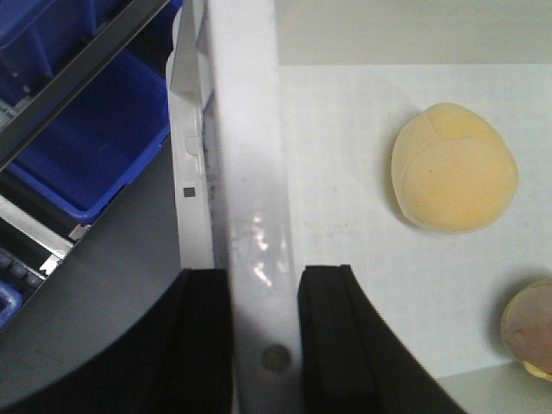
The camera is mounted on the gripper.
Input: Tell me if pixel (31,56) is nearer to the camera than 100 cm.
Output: Yes.
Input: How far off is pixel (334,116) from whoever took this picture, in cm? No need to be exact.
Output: That's 34 cm.
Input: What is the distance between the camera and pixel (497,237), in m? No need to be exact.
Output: Depth: 0.37 m.
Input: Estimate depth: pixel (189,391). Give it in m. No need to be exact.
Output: About 0.07 m from the camera.
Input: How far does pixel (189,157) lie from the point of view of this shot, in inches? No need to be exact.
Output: Around 9 in.
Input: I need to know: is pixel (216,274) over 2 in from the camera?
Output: Yes.
